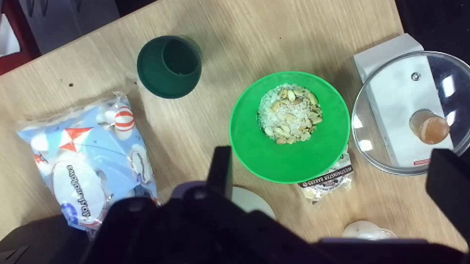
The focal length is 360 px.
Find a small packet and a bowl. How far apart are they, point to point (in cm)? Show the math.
Small packet: at (332, 179), depth ~ 55.2 cm
Bowl: at (289, 166), depth ~ 51.2 cm
Difference in the image plane ~ 7.2 cm
Depth difference = 55.2 - 51.2 = 4.0 cm
Distance = sqrt(difference in the image plane**2 + depth difference**2) = sqrt(7.2**2 + 4.0**2) = 8.2 cm
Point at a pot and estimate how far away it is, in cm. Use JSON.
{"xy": [251, 200], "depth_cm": 56.6}
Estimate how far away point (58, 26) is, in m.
0.79
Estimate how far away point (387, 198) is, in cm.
59.5
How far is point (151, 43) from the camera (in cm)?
42.4
